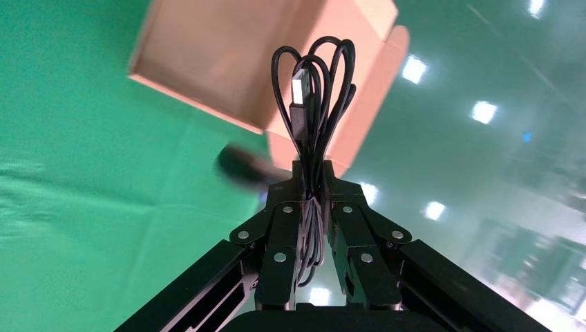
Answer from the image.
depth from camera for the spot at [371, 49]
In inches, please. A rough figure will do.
That's 20 in.

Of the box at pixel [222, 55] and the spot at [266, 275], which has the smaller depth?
The closer one is the spot at [266, 275].

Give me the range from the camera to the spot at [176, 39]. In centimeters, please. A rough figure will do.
About 38 cm from the camera.

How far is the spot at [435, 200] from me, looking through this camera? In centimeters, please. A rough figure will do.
It's roughly 75 cm from the lens.

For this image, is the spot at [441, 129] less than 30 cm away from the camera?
No

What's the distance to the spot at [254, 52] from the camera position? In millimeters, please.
About 431 mm.

